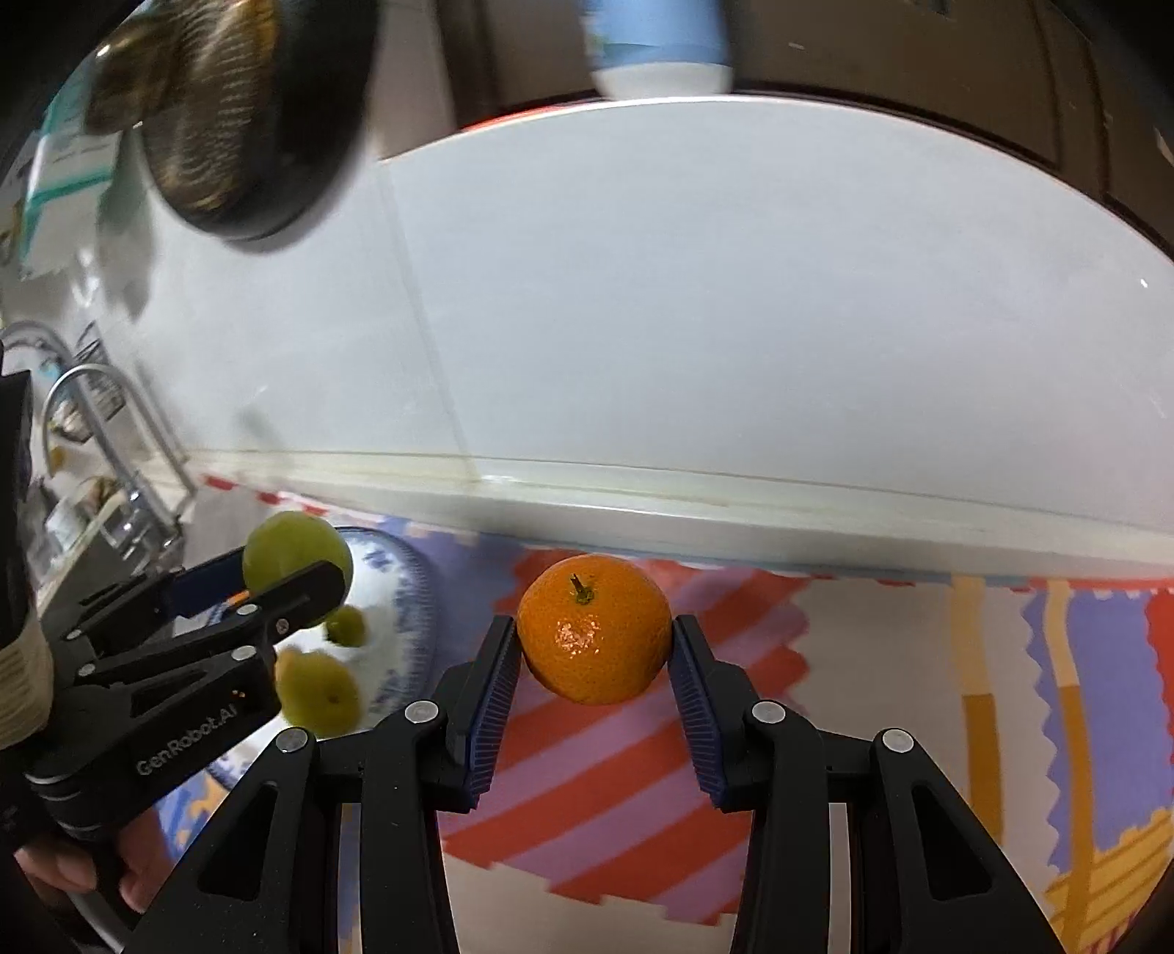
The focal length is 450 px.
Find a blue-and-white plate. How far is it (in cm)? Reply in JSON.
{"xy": [393, 594], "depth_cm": 26.6}
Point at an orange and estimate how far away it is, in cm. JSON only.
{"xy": [593, 621], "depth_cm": 10.2}
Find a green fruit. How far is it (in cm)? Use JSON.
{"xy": [315, 687], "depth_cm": 18.1}
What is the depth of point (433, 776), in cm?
6.3
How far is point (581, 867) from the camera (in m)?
0.149
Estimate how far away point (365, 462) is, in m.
0.307
